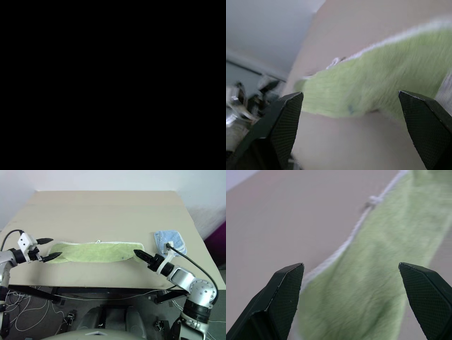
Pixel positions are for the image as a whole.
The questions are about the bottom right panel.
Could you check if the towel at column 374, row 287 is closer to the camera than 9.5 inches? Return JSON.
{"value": true}

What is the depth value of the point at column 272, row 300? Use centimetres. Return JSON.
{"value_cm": 6}

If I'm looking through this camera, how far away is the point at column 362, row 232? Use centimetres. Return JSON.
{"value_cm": 21}

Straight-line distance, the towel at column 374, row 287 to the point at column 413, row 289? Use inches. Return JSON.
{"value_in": 3}

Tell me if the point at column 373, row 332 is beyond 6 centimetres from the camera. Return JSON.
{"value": true}

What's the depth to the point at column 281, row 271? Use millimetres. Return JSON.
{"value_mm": 80}

